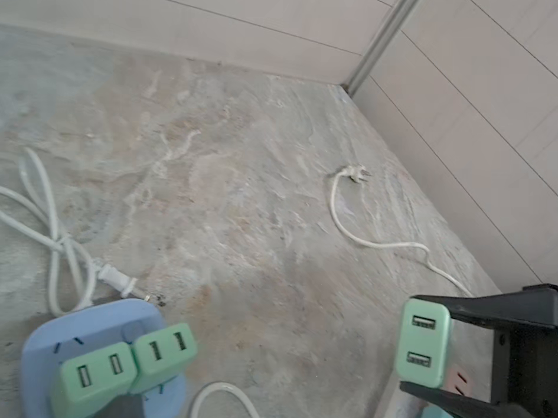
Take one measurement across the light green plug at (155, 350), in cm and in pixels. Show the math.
Real size ~ 3.4 cm
Endpoints: (147, 334), (169, 379)
Apparent size = sqrt((169 - 147)**2 + (379 - 334)**2) = 50 px
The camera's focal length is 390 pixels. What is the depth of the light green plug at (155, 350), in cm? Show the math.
Depth = focal length * real size / apparent size = 390 * 3.4 / 50 = 26.5 cm
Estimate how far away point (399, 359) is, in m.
0.215
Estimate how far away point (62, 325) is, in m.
0.289
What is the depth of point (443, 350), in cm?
20.7
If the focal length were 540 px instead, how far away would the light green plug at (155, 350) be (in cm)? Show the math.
Depth = focal length * real size / apparent size = 540 * 3.4 / 50 = 36.7 cm
